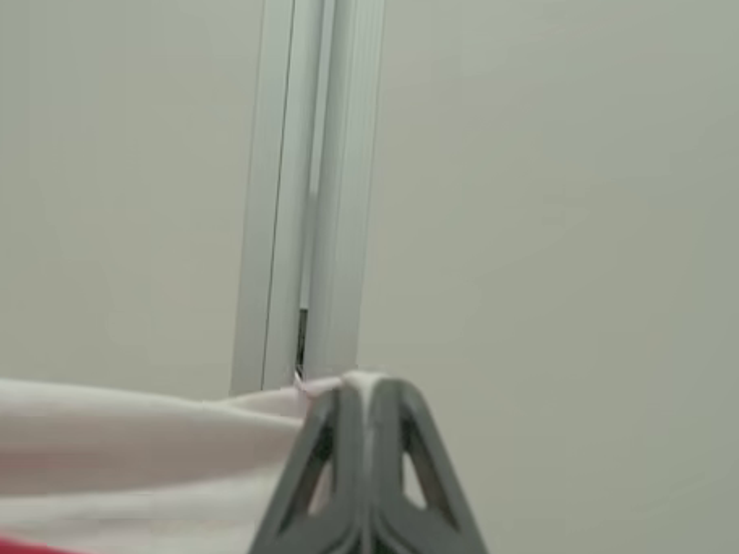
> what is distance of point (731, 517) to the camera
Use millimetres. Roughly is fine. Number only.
426
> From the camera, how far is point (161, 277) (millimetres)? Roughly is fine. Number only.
467
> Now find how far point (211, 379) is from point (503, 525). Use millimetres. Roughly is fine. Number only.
185
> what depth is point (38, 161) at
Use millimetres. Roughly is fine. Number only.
483
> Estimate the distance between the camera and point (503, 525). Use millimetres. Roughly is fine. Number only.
442
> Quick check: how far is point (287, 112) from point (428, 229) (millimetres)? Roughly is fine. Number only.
107
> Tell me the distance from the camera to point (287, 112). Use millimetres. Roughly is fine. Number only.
475
